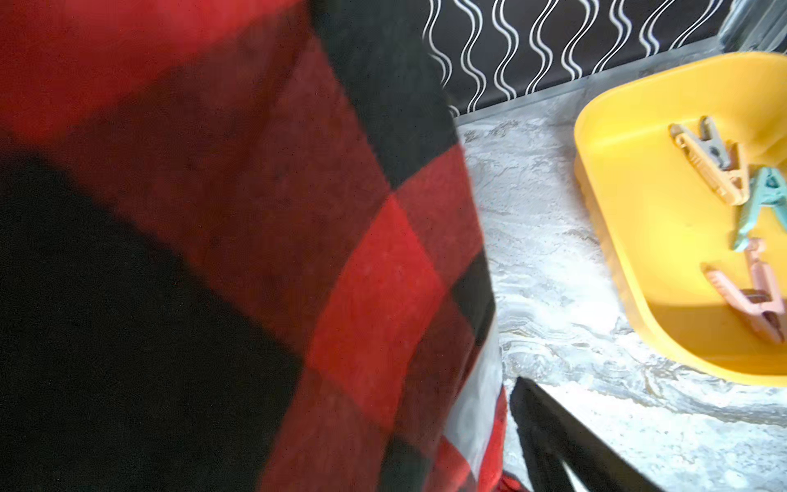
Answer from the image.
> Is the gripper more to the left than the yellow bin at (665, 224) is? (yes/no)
yes
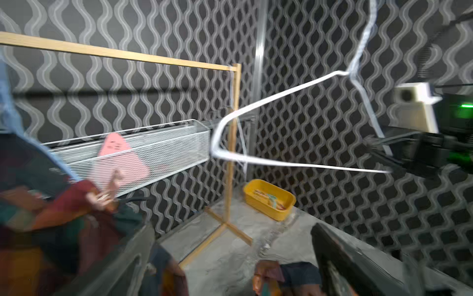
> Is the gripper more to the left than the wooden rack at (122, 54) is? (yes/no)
no
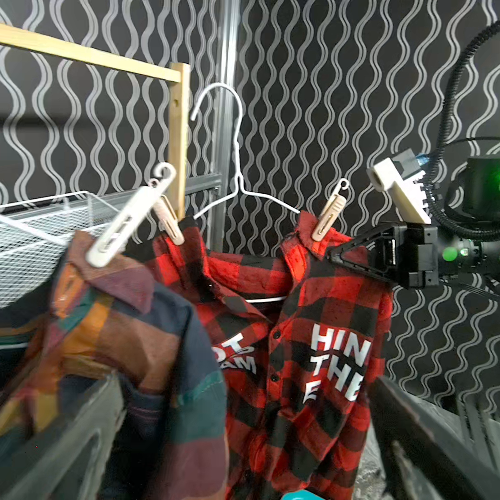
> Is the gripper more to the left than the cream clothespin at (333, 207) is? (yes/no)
yes
